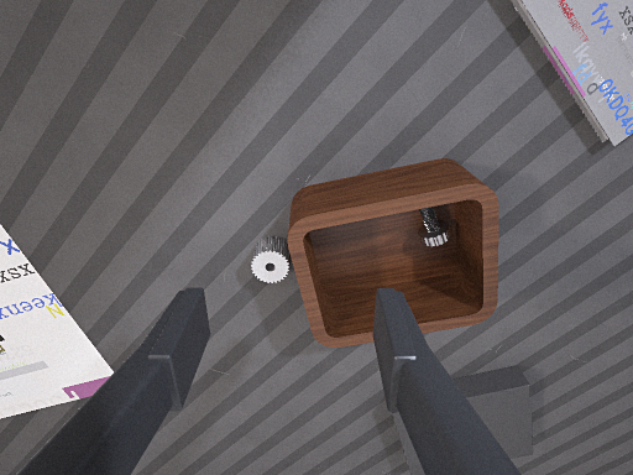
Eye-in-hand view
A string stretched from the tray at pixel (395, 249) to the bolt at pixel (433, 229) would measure 30 mm.
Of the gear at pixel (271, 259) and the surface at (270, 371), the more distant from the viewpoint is the surface at (270, 371).
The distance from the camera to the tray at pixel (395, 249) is 241 mm.
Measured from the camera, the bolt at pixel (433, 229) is 220 mm away.
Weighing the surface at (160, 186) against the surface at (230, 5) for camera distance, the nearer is the surface at (230, 5).
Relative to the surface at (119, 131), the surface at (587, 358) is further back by 83 mm.
